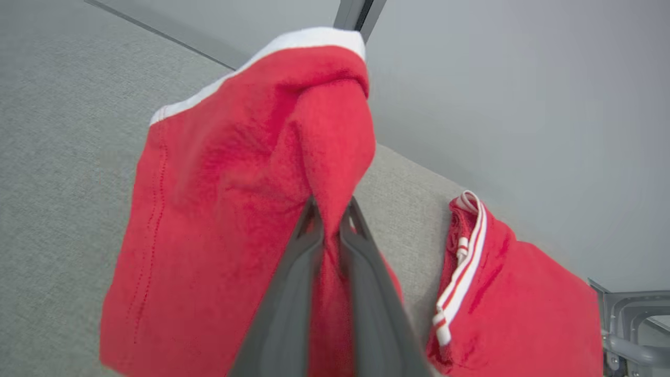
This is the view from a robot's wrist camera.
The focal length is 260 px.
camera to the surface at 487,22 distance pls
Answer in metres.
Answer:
0.360 metres.
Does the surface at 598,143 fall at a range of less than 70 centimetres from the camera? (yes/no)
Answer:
Yes.
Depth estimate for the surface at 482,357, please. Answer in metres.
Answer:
0.194 metres.
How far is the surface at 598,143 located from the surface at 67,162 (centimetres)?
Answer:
71.8 centimetres.
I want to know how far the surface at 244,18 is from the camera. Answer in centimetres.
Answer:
49.7 centimetres.
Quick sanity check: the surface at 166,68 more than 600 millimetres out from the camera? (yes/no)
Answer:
No.
